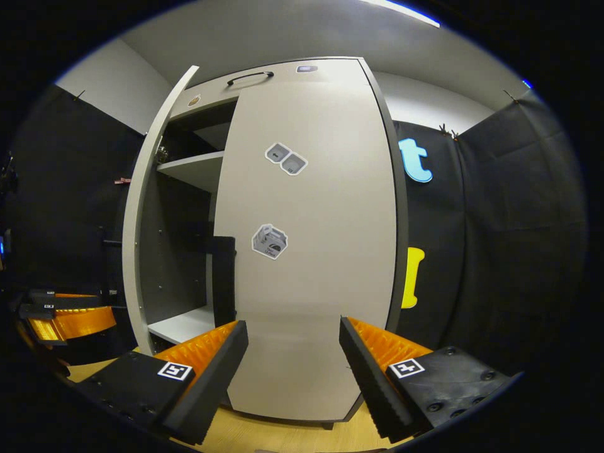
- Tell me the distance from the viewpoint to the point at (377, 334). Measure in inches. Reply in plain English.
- It's roughly 4.3 inches from the lens.
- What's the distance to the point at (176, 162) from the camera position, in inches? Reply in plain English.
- Roughly 14.5 inches.
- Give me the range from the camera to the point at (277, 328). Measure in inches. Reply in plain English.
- Depth: 9.0 inches.
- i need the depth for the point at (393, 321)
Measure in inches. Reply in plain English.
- That's 8.4 inches.
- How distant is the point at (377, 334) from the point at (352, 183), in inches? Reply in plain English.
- It's about 7.6 inches.
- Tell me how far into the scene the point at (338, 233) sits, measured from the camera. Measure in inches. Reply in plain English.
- Depth: 9.3 inches.
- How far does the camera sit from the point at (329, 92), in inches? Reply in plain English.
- Looks like 10.2 inches.
